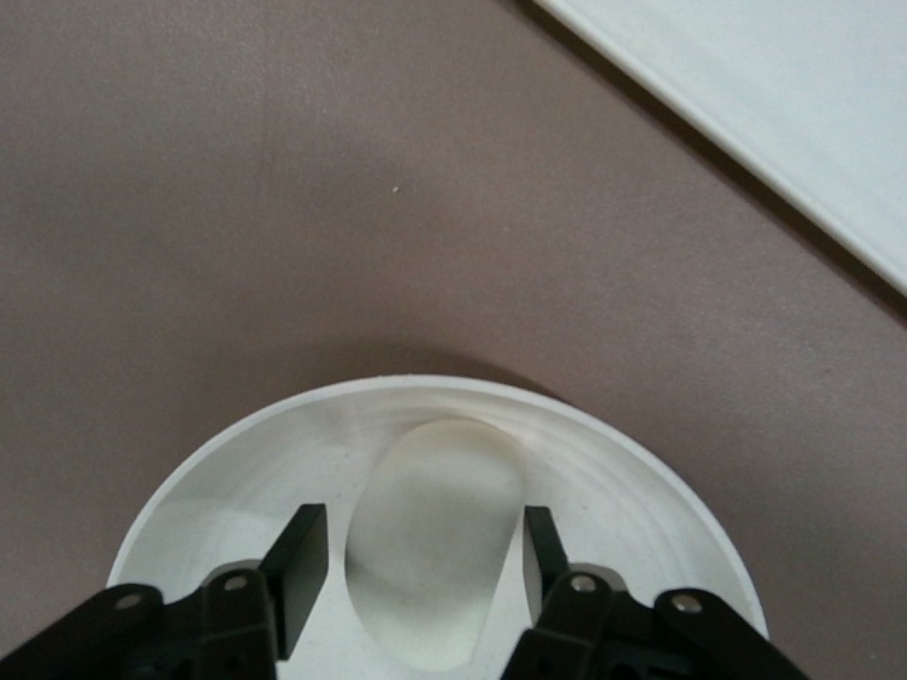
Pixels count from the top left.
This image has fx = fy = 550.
The span of the bun at [432, 544] from edge to edge is 42 millimetres.
From one end to the other, the bun at [432, 544] is roughly 62 millimetres.
The camera is separated from the bun at [432, 544] by 136 millimetres.
